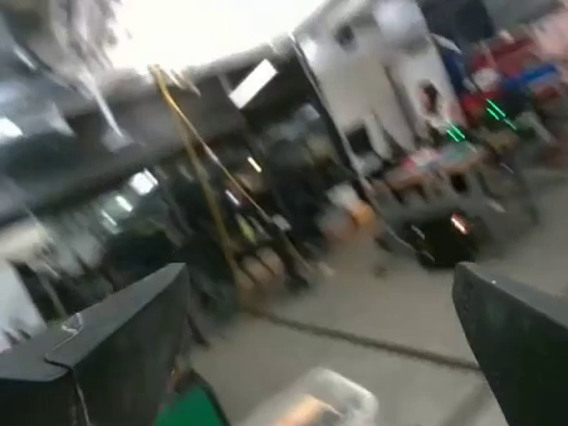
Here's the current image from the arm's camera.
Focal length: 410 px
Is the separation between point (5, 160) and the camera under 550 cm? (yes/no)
Yes.
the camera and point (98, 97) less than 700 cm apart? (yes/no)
Yes.
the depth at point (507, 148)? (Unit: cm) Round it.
381
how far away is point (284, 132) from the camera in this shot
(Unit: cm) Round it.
473
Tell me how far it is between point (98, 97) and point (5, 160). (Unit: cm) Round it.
101
